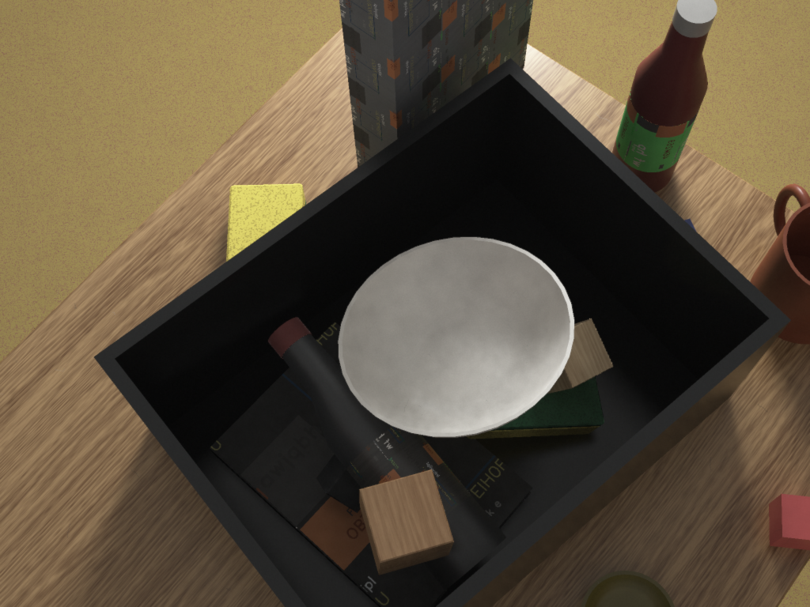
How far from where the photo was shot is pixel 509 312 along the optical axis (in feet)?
2.786

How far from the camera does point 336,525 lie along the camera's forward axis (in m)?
0.874

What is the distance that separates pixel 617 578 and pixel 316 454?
261mm

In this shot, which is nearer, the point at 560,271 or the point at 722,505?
the point at 722,505

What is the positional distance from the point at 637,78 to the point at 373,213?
0.245m

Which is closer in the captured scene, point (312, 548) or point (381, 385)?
point (381, 385)

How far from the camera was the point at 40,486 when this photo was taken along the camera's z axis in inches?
35.89

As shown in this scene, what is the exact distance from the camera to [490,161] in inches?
38.41

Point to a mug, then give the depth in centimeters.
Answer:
[782,271], 88.5 centimeters

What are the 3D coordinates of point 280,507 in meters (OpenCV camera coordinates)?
(-0.101, 0.166, 0.880)

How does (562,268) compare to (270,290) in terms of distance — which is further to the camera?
(562,268)

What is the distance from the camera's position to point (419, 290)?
86.5cm

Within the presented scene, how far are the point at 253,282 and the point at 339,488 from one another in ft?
0.568

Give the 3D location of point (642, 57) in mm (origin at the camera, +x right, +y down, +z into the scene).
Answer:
(454, -471, 2072)

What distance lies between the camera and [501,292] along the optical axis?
2.800 feet

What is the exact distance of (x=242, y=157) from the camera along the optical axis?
1.038 m

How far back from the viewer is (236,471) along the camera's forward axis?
2.933ft

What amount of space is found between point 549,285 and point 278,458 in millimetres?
267
